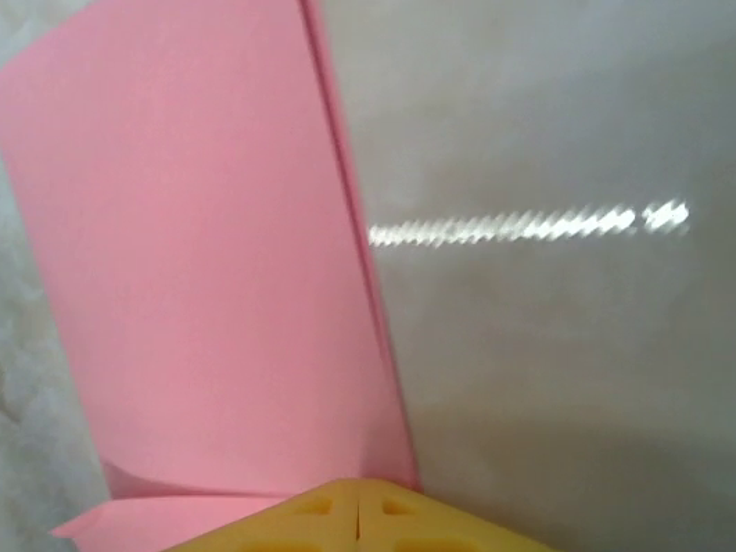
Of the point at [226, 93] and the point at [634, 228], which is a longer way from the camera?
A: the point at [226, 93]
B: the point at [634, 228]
A
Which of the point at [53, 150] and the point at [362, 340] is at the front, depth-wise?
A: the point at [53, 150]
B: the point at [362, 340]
B
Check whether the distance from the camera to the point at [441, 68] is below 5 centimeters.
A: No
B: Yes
A
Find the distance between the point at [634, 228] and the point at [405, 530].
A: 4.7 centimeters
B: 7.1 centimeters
A
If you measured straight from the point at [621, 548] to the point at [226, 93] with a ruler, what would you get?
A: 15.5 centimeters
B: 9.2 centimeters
B
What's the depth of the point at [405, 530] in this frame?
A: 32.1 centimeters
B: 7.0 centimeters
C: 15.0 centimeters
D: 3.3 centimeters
B
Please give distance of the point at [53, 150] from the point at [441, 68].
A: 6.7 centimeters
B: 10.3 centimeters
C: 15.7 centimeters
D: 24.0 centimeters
B
